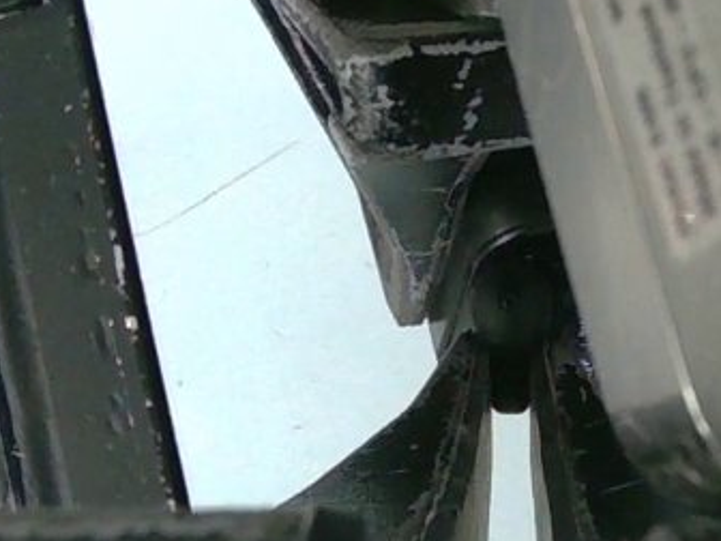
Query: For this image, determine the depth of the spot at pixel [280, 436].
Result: 38.4cm
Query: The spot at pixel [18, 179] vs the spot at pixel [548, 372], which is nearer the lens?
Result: the spot at pixel [548, 372]
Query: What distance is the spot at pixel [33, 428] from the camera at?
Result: 39.6cm
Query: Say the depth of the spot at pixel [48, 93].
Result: 39.4cm
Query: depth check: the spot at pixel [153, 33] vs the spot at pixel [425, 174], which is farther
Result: the spot at pixel [153, 33]
